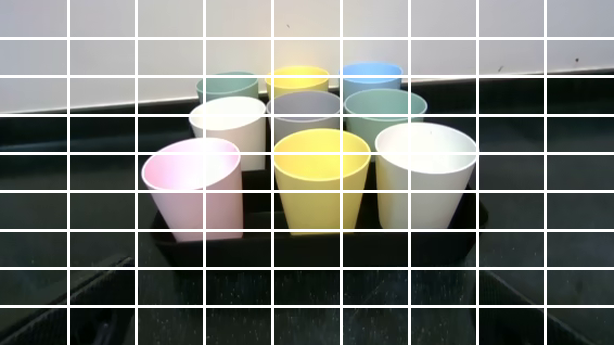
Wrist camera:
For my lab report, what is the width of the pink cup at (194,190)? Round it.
~0.07m
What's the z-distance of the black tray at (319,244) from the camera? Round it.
~0.28m
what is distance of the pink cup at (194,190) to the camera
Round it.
~0.26m
